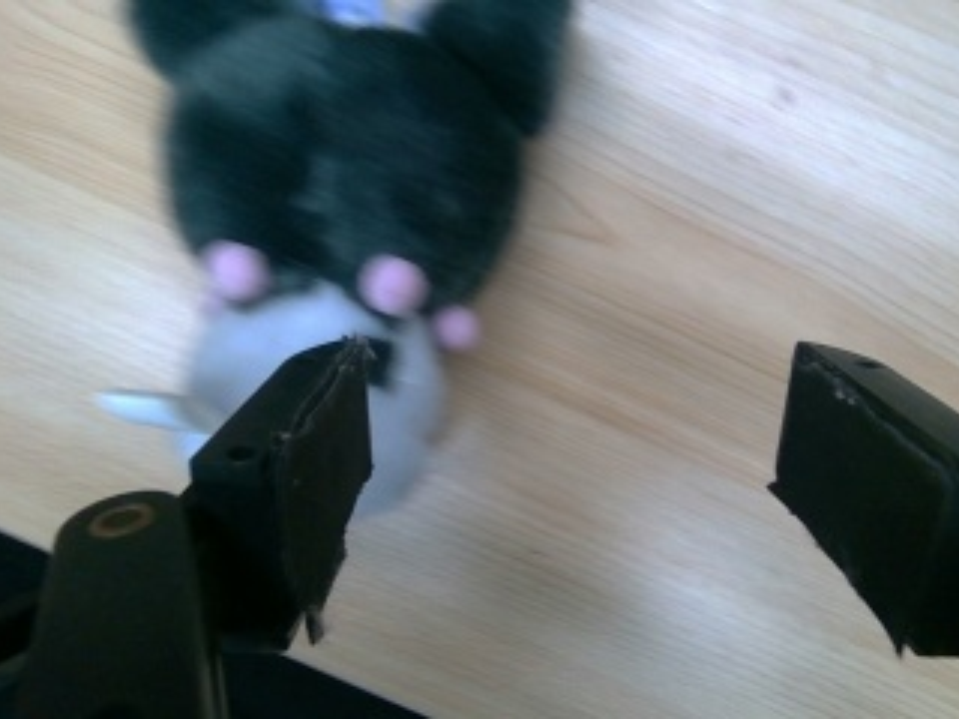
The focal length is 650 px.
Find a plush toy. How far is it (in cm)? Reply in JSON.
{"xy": [352, 124], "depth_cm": 11.3}
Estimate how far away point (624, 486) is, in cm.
16.7
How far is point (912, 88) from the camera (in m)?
0.154
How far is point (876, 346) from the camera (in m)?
0.161
